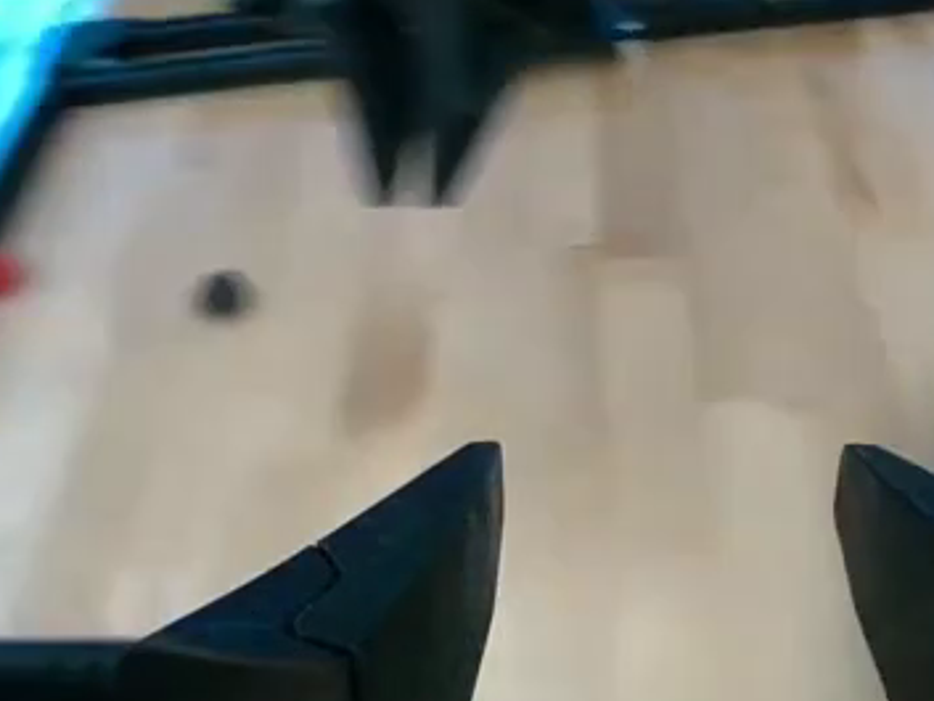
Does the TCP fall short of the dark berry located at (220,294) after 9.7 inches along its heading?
yes
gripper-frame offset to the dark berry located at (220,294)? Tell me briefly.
You'd move 8.9 inches left, 3.5 inches down and 14.4 inches forward.
